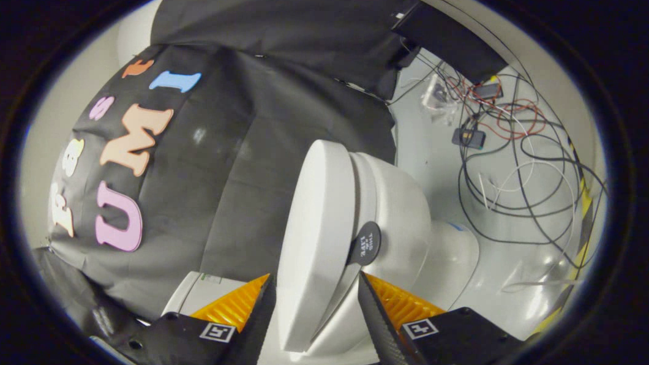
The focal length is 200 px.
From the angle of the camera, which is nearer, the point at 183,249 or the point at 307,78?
the point at 183,249

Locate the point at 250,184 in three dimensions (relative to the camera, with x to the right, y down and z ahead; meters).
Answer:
(-0.292, 0.006, 0.752)

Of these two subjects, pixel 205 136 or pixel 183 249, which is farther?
pixel 205 136

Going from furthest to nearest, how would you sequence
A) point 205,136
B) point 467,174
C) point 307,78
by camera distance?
1. point 307,78
2. point 205,136
3. point 467,174

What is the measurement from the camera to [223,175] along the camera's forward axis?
2.394 ft

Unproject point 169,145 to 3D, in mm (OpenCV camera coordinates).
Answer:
(-648, -200, 653)

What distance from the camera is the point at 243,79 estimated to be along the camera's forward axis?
845 mm

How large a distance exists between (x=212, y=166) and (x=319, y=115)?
527 millimetres

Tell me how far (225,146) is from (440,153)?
2.697 ft

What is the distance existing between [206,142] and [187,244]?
0.479 metres

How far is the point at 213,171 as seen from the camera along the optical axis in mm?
717

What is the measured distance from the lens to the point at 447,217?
1.625 feet

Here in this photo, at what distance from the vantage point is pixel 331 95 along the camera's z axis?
0.931m

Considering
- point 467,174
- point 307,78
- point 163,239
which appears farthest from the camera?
point 307,78

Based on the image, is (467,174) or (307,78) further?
(307,78)

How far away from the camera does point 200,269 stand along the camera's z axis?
61.1 centimetres

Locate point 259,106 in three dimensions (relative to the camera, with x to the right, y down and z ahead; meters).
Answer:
(-0.296, -0.415, 0.845)

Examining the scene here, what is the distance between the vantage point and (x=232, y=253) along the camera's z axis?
2.197 feet

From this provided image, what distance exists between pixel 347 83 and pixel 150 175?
1.110 metres

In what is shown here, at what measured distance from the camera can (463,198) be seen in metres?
0.455

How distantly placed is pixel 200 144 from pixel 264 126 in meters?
0.293

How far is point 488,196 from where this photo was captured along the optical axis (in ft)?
1.209

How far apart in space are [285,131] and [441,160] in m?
0.637
